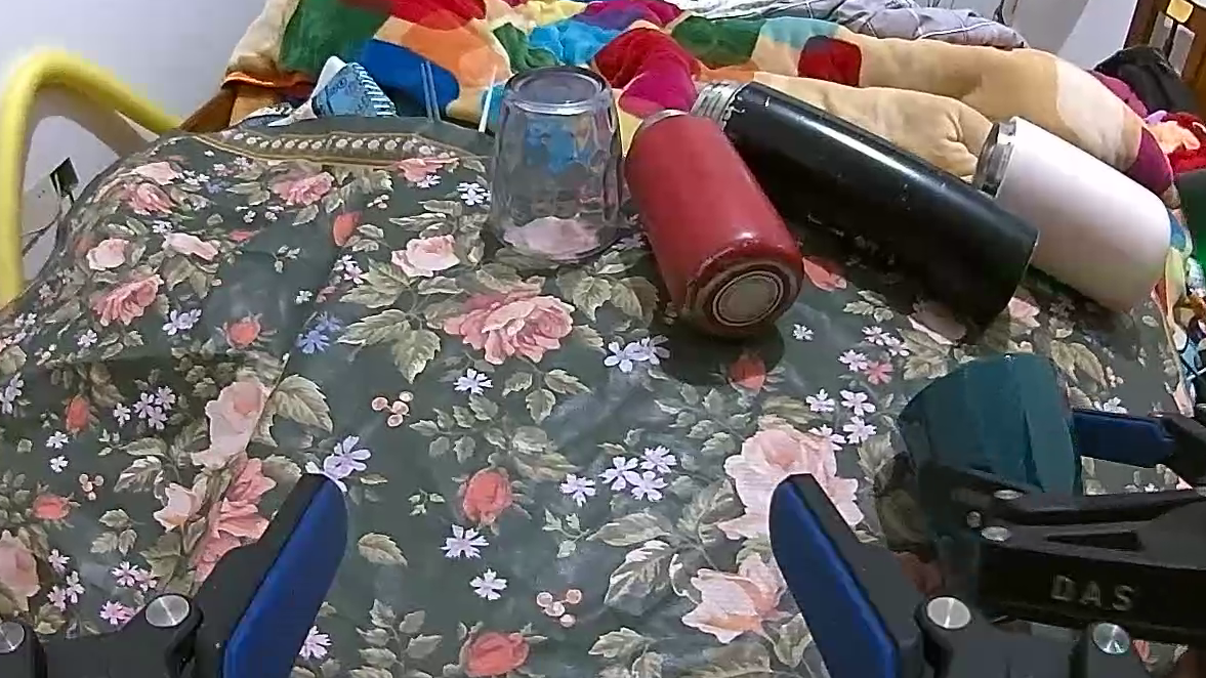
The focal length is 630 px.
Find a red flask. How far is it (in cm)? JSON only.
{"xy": [711, 224], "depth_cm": 25.6}
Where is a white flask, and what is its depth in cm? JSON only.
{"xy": [1079, 211], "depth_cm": 27.3}
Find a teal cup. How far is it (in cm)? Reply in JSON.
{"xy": [994, 429], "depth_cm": 17.6}
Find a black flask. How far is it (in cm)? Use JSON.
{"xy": [865, 195], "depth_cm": 29.6}
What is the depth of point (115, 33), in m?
1.036
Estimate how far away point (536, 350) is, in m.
0.282
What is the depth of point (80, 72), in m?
0.914
